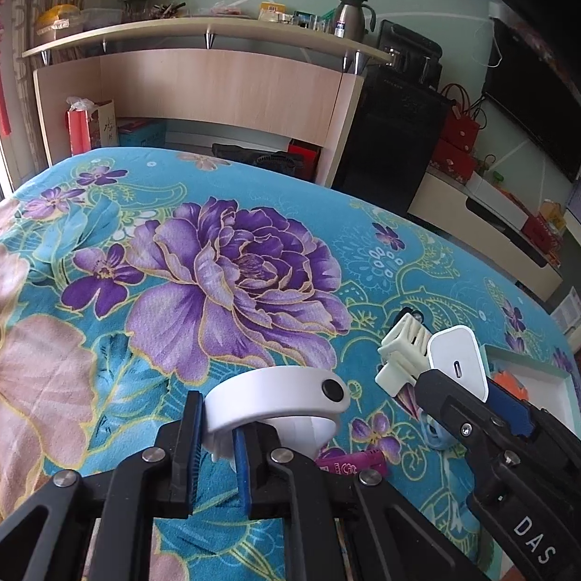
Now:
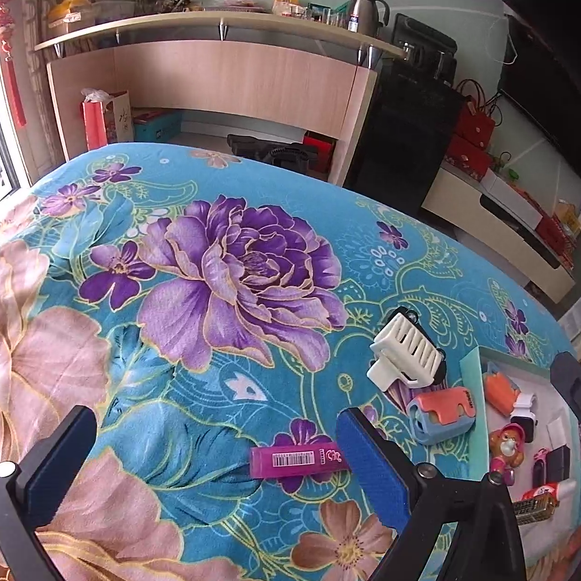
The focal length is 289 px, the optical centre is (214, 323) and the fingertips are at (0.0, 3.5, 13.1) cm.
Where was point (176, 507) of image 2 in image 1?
[178, 537]
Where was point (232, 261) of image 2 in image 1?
[227, 263]
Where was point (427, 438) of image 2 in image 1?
[440, 442]
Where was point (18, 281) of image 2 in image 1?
out of view
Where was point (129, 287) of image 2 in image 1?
[116, 293]
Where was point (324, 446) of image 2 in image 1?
[338, 460]
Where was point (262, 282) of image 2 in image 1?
[259, 285]
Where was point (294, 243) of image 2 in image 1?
[290, 245]
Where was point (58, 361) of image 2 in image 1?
[38, 374]
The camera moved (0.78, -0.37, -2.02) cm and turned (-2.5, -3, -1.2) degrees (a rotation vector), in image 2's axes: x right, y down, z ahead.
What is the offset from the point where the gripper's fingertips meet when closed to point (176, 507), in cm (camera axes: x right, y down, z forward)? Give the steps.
In image 1: (178, 537)
Lens distortion: too large to triangulate
Depth ≈ 14.4 cm
Right of the camera ≈ -2.2 cm
Down from the camera ≈ 10.8 cm
From the fingertips = (right, down, depth) − fingertips = (-2.2, 10.8, 14.4) − (0.0, 3.5, 13.1) = (-2.2, 7.3, 1.3) cm
Between the fingers? no
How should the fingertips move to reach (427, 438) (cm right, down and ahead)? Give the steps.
In image 1: (440, 442)
Lens distortion: too large to triangulate
Depth ≈ 16.0 cm
Right of the camera ≈ 15.9 cm
Down from the camera ≈ 8.6 cm
From the fingertips = (right, down, depth) − fingertips = (15.9, 8.6, 16.0) − (0.0, 3.5, 13.1) = (15.9, 5.1, 2.9) cm
Between the fingers? no
